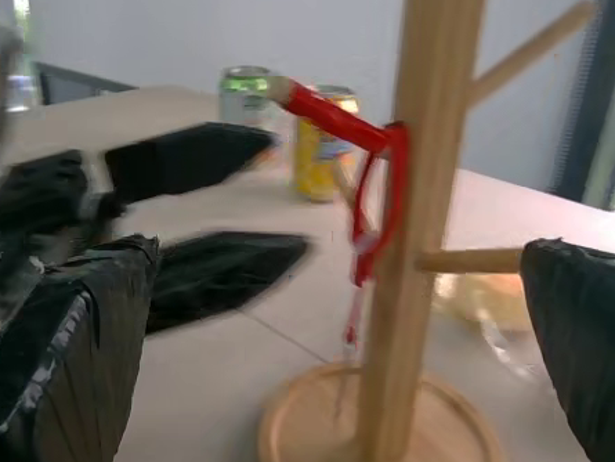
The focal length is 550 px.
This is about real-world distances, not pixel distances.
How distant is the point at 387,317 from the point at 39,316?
173 mm

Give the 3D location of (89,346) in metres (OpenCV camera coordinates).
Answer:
(-0.028, 0.015, 0.069)

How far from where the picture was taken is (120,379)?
80 millimetres

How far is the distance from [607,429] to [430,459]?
8.57 inches

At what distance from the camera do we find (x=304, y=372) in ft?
1.10

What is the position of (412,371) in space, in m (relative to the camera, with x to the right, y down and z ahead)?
(0.047, 0.063, 0.249)

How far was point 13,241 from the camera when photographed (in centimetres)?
19.1

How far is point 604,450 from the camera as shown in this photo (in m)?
0.08

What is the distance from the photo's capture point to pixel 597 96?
676mm

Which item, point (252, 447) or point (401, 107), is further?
point (252, 447)

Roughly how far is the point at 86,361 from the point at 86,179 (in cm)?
16.6

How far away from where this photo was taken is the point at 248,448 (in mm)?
283

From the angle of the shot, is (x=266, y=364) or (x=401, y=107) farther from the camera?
(x=266, y=364)

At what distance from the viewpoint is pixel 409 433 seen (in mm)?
269

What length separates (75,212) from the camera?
0.658 ft

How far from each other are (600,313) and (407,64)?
0.440ft

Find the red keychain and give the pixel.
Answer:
(373, 190)

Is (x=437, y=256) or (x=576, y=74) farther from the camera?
(x=576, y=74)
